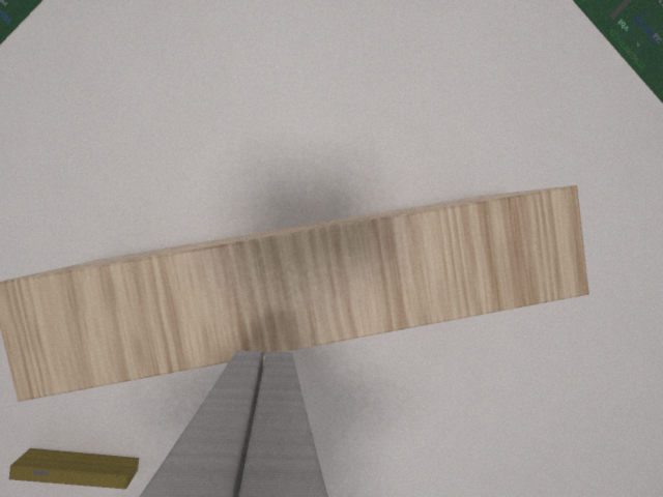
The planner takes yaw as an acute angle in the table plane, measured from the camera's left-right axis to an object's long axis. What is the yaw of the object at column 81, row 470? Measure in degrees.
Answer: 8 degrees
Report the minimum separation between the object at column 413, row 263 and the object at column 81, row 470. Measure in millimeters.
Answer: 60 mm
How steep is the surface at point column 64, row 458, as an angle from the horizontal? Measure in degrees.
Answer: 90 degrees
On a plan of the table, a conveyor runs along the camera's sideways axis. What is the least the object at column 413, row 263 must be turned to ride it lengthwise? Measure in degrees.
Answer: 9 degrees
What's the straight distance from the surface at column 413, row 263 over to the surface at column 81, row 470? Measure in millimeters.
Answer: 180 mm
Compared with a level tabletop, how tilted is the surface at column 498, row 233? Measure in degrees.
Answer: 0 degrees
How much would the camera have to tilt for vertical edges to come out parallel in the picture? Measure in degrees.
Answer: 83 degrees
